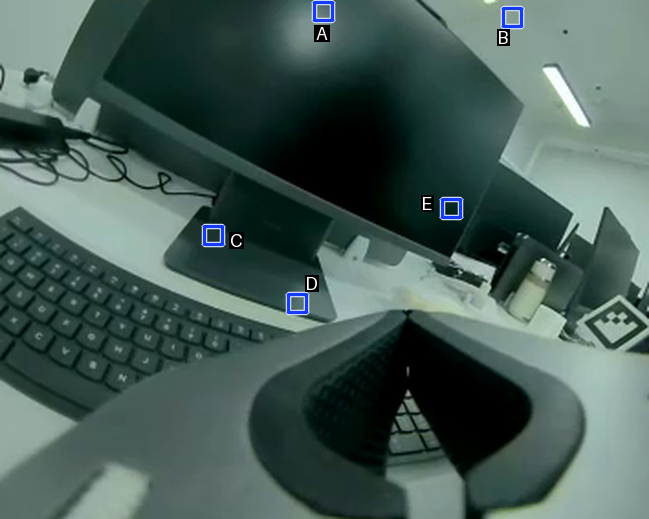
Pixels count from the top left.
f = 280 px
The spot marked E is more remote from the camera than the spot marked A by 145 mm.
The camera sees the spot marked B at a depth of 1846 mm.
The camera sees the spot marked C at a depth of 394 mm.
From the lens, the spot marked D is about 362 mm away.
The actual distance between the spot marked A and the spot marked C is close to 324 mm.
